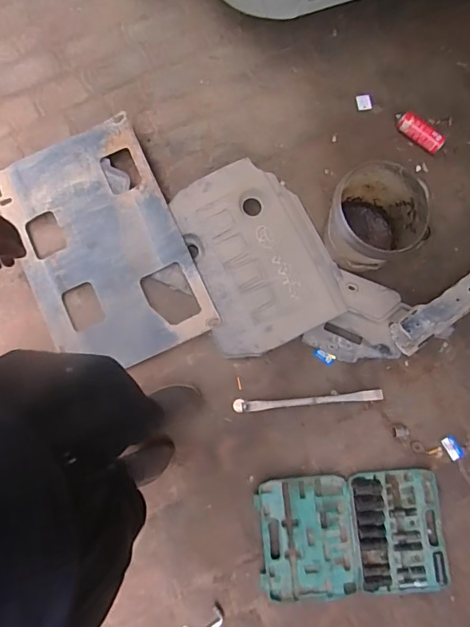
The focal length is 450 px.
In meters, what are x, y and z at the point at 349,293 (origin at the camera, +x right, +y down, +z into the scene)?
(0.346, -0.062, 1.358)

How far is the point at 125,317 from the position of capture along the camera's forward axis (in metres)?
1.422

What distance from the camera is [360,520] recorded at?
3.959 feet

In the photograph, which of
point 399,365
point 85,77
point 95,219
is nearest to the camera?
point 399,365

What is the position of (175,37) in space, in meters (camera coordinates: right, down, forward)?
(-0.208, -0.967, 1.574)

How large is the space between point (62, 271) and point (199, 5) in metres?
1.042

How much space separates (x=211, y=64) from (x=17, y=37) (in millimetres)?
762

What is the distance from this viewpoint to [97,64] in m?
1.646

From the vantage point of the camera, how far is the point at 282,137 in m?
1.495

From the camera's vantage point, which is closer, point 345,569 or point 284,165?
point 345,569

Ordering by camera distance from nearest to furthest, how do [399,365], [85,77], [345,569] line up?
[345,569] < [399,365] < [85,77]

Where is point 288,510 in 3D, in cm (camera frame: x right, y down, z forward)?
(14.7, 54.4, 124.1)

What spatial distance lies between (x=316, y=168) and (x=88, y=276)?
0.815 meters

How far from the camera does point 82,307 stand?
4.729 feet

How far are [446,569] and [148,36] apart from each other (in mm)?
1904

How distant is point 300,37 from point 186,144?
537mm

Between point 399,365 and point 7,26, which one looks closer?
point 399,365

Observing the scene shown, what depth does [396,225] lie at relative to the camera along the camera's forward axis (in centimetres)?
132.6

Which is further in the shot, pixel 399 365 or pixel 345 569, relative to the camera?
pixel 399 365

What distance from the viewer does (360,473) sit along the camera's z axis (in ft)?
4.101

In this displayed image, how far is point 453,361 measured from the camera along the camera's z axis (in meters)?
1.308

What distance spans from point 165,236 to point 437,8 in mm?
1188

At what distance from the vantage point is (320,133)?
1.484m
